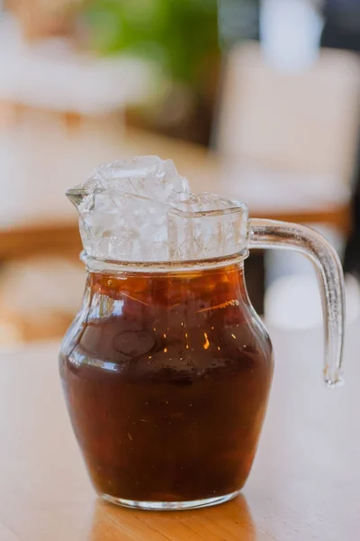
distance from the glass pitcher at x=175, y=336 to the glass jug handle at x=323, y=274 is roughly 7.7 centimetres
For the glass pitcher, the width is 11.0 centimetres.
A ruler laid along the glass jug handle would read about 7.1 centimetres.
